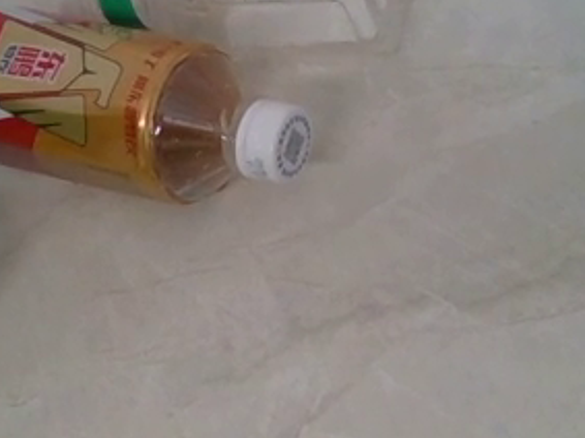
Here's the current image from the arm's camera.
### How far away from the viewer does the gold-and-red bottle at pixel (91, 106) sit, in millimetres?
320

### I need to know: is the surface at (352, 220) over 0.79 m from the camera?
No.

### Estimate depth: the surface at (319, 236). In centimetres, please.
33.2

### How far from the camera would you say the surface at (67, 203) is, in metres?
0.391

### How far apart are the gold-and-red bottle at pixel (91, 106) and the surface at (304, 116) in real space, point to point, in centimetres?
8.4

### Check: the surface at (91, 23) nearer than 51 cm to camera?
Yes.

